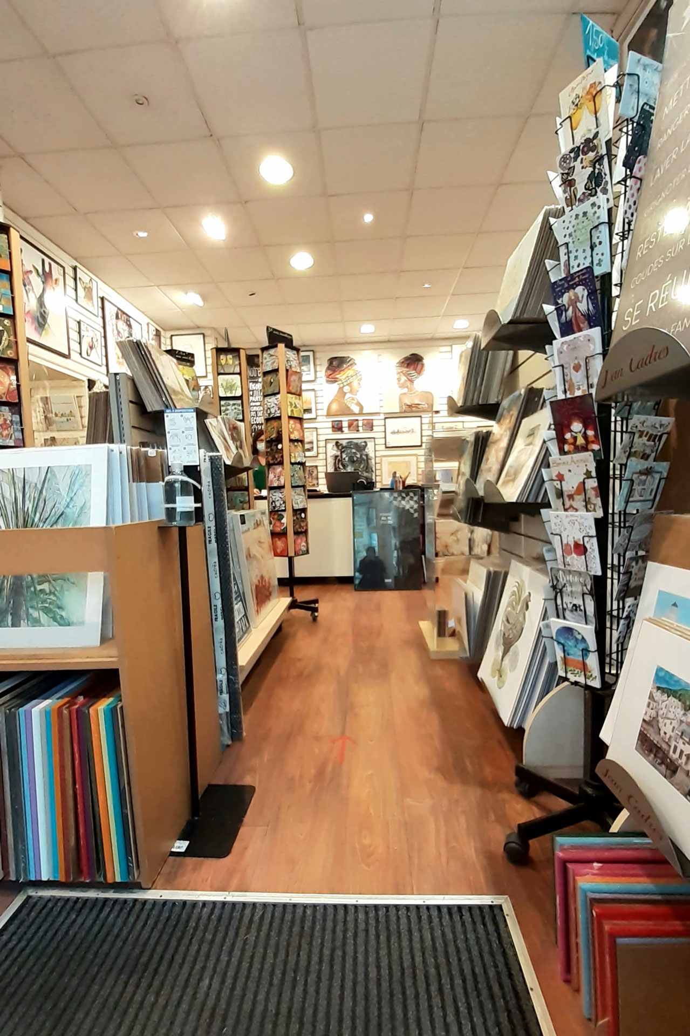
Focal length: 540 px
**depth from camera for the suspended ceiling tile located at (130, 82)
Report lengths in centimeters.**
188.1 centimeters

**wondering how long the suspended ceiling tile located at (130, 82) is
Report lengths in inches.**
22.8 inches

